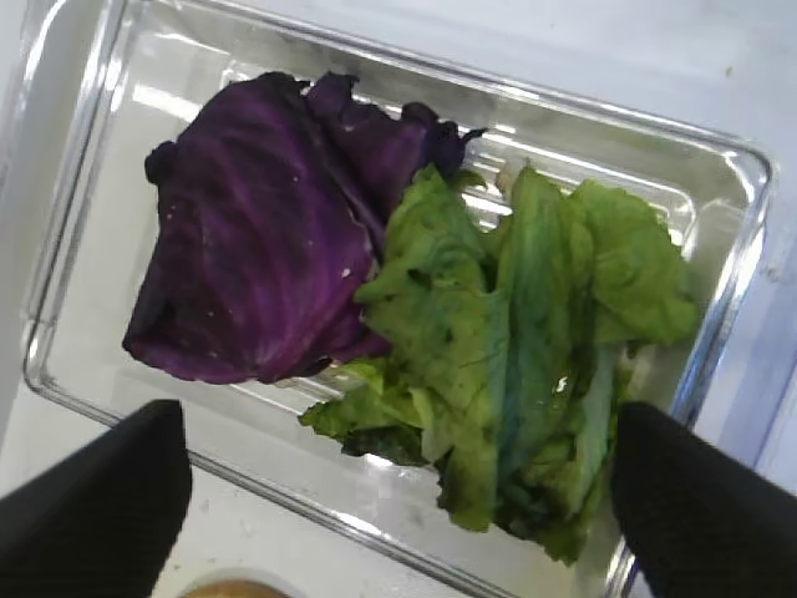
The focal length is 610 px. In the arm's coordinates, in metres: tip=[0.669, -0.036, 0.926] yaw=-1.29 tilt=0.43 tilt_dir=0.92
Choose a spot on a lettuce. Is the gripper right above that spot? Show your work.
Lettuce: at (523, 338)
Going straight down, the gripper lands at: (450, 390)
Gap right in the picture ≈ 0.019 m
Gap up in the picture ≈ 0.014 m
Picture right, in the arm's axes = (cos(yaw), sin(yaw)) = (cos(-1.29), sin(-1.29)) = (0.277, -0.961)
Picture up, in the arm's axes = (-sin(yaw), cos(yaw)) = (0.961, 0.277)
Move = gap right * picture right + gap up * picture up = 0.019 * (0.277, -0.961) + 0.014 * (0.961, 0.277) = (0.019, -0.014) m
New position = tip + move = (0.669, -0.036) + (0.019, -0.014) = (0.688, -0.050) m
Distance to move = sqrt(0.019^2 + (-0.014)^2) = 0.024 m
Lined up (within 0.02 m)? 0.024 >= 0.02, so no
